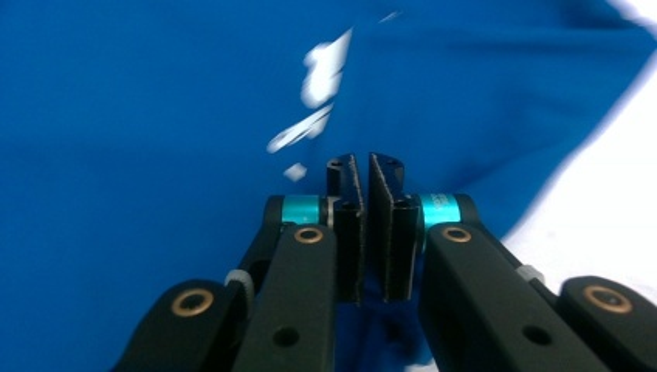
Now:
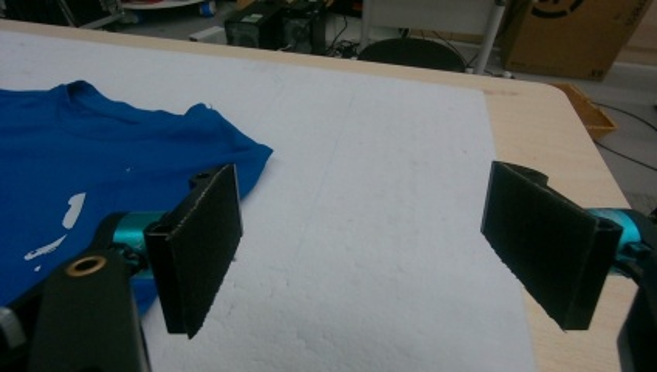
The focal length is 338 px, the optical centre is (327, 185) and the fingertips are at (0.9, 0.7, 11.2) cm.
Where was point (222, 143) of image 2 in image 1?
[553, 5]
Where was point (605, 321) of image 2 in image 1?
out of view
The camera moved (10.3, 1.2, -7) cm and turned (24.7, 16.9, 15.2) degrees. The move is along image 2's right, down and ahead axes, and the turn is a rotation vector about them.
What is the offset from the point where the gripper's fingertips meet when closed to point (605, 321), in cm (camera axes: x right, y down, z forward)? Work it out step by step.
Match in image 1: out of view, so can't triangulate
Estimated depth ~ 17.3 cm
Right of the camera = (x - centre x) * depth / focal length = (605 - 327) * 17.3 / 338 = 14.2 cm
Down from the camera = (y - centre y) * depth / focal length = (321 - 185) * 17.3 / 338 = 7.0 cm
Offset = (right, down, depth) - fingertips = (14.2, 7.0, 17.3) - (0.9, 0.7, 11.2) = (13.3, 6.3, 6.1) cm
If I closed now, would that point be between the fingertips? no
